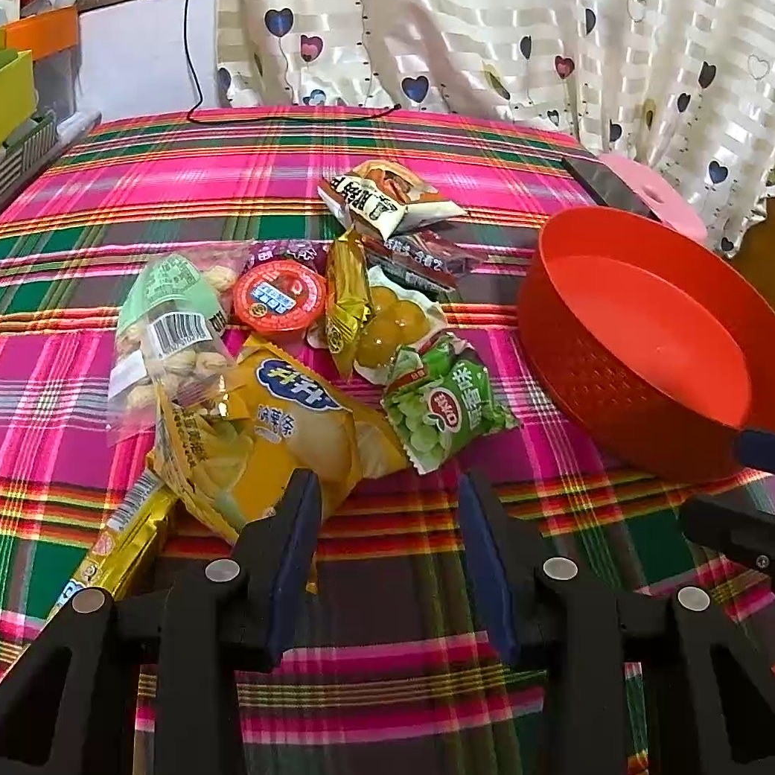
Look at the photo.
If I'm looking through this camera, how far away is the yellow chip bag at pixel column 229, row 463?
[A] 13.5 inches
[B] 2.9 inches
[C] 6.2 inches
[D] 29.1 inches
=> C
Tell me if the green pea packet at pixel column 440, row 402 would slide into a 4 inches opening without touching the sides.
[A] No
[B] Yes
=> B
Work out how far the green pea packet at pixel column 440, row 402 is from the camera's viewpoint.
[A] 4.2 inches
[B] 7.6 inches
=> B
